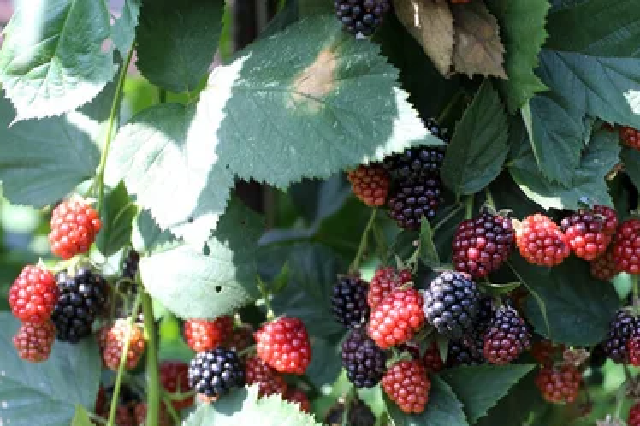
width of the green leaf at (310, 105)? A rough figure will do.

In reality, the green leaf at (310, 105) is 58 millimetres wide.

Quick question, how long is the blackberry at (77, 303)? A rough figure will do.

A ruler laid along the blackberry at (77, 303) would read about 24 millimetres.

